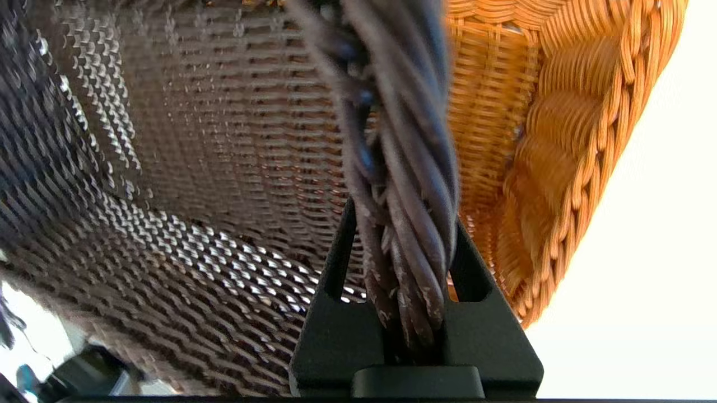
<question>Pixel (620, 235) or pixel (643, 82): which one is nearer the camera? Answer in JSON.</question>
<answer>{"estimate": "pixel (643, 82)"}</answer>
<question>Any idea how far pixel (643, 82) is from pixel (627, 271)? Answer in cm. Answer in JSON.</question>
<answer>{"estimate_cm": 20.5}</answer>
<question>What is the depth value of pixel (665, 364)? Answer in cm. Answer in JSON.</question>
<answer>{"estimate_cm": 29.0}</answer>
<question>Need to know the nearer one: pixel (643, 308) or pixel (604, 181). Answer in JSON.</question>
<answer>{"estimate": "pixel (604, 181)"}</answer>
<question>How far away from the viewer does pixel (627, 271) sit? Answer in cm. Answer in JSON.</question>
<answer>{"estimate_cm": 28.0}</answer>
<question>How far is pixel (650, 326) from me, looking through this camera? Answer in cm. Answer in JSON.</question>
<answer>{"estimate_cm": 28.5}</answer>
